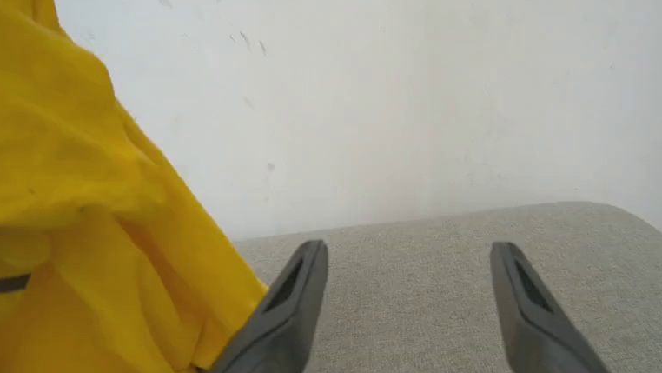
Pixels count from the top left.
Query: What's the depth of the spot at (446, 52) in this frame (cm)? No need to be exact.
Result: 52 cm
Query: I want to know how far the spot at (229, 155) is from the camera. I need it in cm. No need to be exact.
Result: 60 cm
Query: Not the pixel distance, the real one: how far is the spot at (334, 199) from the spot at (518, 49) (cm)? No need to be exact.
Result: 32 cm
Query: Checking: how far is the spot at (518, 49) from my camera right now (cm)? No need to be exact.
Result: 51 cm
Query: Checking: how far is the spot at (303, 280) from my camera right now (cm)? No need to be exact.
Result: 10 cm
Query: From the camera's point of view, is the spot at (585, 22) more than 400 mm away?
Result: Yes
